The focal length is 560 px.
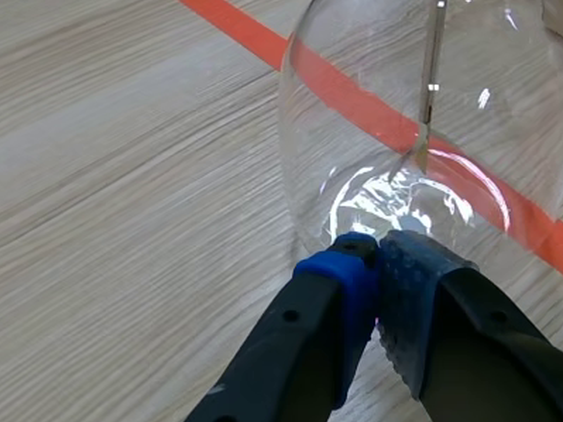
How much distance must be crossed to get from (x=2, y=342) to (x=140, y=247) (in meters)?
0.057

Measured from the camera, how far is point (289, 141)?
165 millimetres

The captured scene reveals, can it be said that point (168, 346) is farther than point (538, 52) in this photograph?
Yes

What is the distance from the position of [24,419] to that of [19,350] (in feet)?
0.088

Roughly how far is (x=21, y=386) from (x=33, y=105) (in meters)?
0.156

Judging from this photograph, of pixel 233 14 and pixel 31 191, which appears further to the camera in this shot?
pixel 233 14

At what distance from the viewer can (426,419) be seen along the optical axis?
15.9cm

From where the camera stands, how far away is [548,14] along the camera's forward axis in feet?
0.442

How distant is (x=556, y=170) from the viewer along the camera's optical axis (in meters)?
0.156

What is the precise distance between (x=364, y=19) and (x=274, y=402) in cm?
9.8

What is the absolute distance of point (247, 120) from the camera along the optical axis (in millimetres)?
262

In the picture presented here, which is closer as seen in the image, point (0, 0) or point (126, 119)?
point (126, 119)

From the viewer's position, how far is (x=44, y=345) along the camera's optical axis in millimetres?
198

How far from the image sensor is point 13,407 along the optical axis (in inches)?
7.24

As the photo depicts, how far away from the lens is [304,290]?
10.0cm

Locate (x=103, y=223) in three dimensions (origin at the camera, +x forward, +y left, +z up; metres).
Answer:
(0.232, 0.071, -0.005)

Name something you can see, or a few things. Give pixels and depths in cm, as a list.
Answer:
- thin rod (440, 24): 12.7 cm
- flask (432, 98): 13.5 cm

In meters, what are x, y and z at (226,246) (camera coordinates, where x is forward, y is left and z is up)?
(0.215, 0.021, -0.014)
